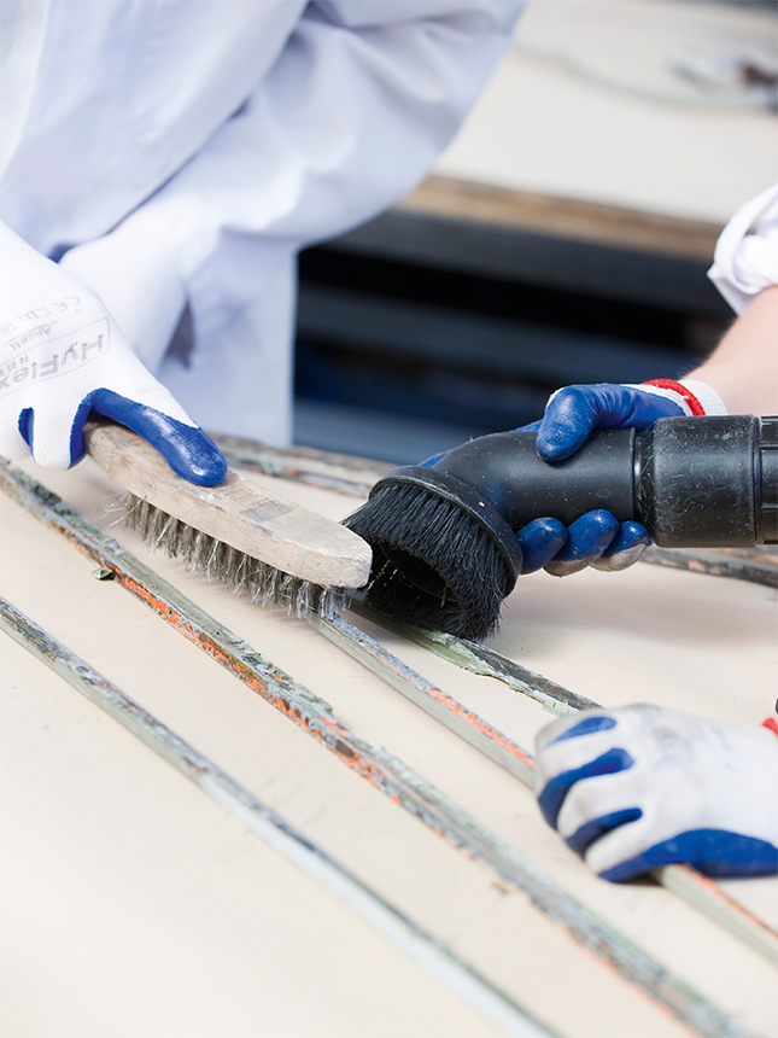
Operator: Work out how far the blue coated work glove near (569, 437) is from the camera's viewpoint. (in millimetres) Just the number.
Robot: 622
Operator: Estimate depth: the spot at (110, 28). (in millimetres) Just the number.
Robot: 796
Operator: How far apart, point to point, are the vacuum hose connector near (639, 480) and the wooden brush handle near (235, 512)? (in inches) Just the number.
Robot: 7.2
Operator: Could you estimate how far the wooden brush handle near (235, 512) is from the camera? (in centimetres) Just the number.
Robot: 63.0
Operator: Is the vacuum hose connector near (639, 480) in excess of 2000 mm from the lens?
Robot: no
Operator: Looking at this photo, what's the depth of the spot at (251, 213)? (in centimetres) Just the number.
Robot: 88.4
